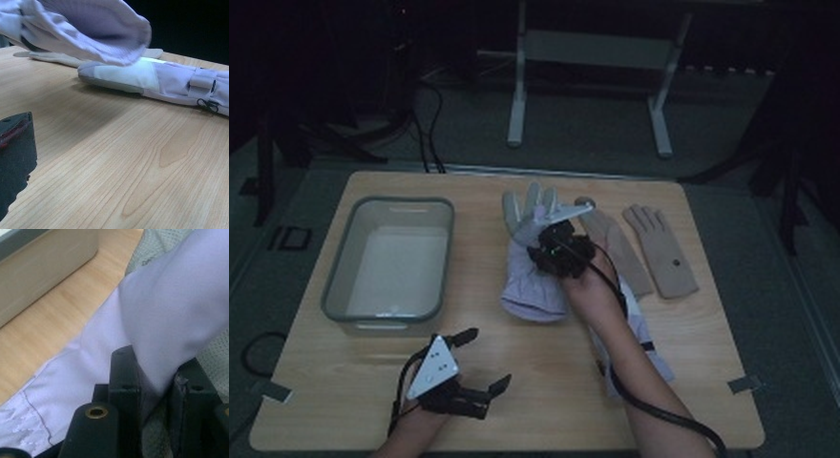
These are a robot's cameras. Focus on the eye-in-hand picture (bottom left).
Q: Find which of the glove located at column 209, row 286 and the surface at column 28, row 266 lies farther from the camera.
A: The surface at column 28, row 266
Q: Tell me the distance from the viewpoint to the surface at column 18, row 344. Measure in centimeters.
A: Roughly 26.0 cm
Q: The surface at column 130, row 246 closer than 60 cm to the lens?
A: Yes
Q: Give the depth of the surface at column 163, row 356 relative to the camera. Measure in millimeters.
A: Roughly 90 mm
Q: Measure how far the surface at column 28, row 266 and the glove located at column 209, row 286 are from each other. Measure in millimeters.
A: Roughly 200 mm
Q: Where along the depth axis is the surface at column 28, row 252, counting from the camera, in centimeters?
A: Roughly 23.0 cm
